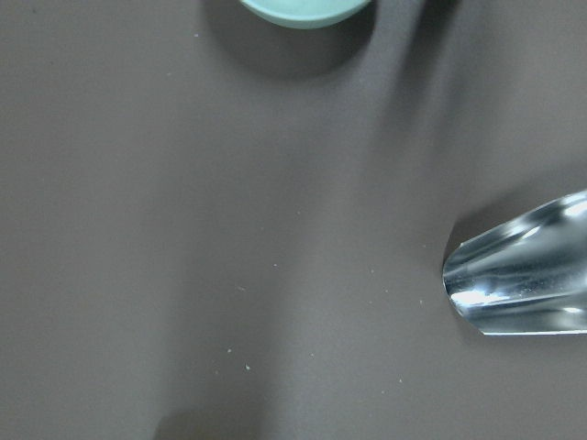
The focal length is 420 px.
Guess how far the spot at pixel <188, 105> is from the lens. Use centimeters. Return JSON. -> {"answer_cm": 32.6}
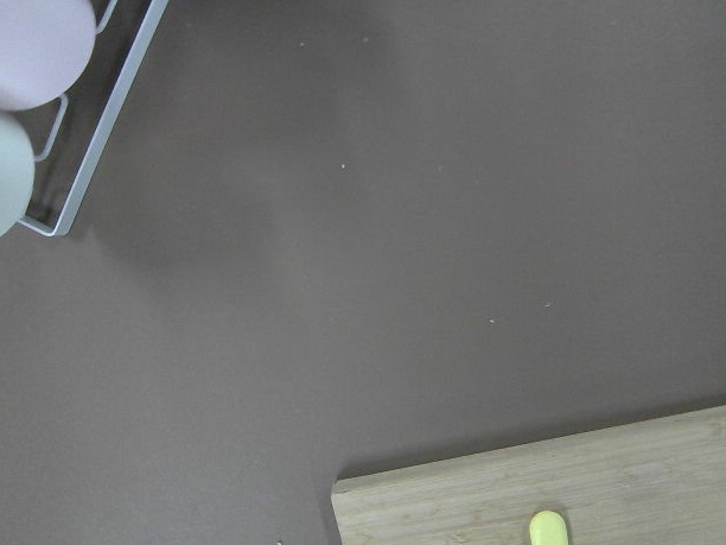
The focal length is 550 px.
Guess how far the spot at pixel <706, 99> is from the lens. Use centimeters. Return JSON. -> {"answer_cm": 32.6}
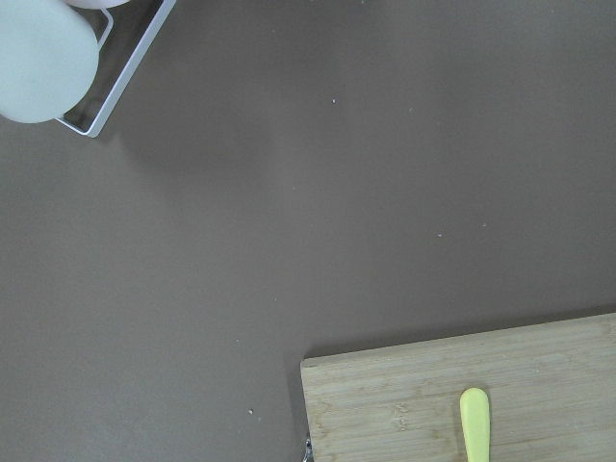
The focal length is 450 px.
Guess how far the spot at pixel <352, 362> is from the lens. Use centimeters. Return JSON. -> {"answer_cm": 34.9}
